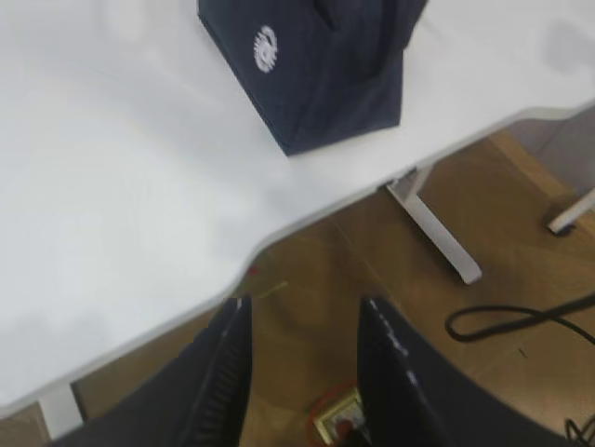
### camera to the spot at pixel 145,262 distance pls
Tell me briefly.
Roughly 0.353 m from the viewpoint.

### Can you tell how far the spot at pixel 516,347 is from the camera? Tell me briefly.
I'd estimate 1.147 m.

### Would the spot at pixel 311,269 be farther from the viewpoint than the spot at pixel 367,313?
yes

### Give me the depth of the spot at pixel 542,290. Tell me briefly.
The spot at pixel 542,290 sits about 1.224 m away.

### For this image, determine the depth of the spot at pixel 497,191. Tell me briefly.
About 1.395 m from the camera.

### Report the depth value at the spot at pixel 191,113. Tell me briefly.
I'd say 0.441 m.

